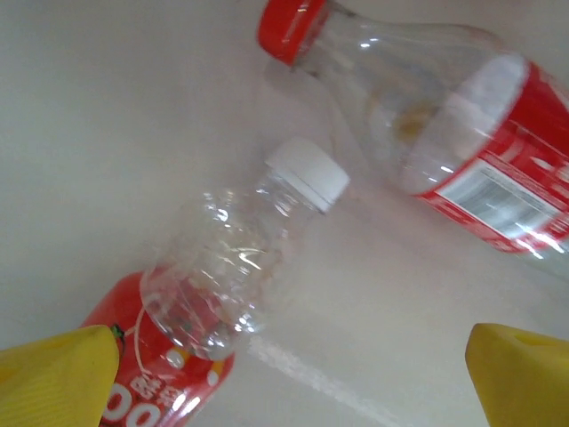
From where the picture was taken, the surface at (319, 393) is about 7.3 inches away.
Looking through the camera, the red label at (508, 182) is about 4.4 inches away.
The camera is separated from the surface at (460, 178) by 4.6 inches.
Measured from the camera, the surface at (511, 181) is 4.4 inches away.
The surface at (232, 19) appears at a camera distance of 6.2 inches.
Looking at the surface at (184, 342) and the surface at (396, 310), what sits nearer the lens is the surface at (184, 342).
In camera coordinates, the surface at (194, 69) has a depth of 6.4 inches.
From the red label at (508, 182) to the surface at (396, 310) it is 3.6 inches.
